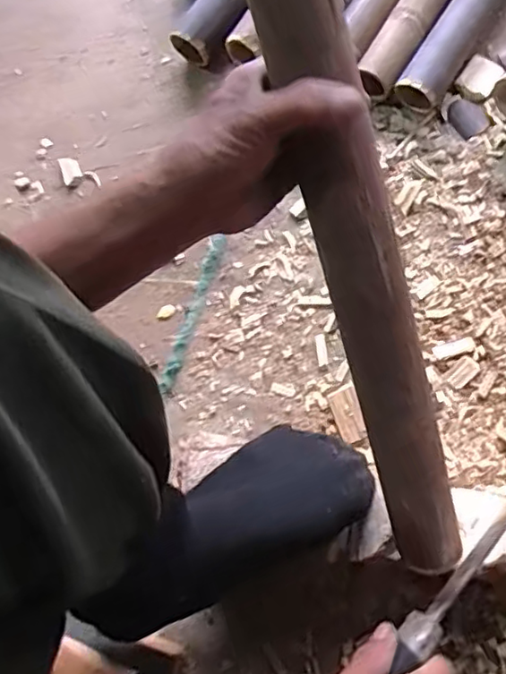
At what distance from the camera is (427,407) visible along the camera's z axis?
43.7 centimetres

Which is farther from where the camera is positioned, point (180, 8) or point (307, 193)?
point (180, 8)

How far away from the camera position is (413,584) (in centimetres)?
57.2

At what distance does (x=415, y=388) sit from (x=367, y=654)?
17.8cm

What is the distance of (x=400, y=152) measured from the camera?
25.98 inches

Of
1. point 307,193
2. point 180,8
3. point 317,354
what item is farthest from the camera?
point 180,8

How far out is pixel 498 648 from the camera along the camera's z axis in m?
0.537

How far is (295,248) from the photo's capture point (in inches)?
26.27

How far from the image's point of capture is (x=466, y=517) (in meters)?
0.533

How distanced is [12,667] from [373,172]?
0.337 metres

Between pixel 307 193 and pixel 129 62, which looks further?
pixel 129 62

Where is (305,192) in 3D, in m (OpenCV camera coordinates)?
(0.037, -0.098, 0.379)

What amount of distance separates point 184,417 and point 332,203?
34.0 centimetres

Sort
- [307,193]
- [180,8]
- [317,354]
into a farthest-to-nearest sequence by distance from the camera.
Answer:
[180,8]
[317,354]
[307,193]

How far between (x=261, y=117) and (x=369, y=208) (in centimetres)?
9.2

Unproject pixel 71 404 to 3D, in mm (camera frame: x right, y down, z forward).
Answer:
(-68, 23, 260)

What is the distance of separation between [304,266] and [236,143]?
0.333 metres

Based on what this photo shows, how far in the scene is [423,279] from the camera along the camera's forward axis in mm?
627

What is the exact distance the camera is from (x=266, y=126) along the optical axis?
33.1 cm

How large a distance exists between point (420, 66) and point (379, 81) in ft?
0.178

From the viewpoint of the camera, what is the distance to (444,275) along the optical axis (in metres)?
0.624

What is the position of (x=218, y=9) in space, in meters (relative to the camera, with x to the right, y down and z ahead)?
(-0.042, -0.408, 0.688)
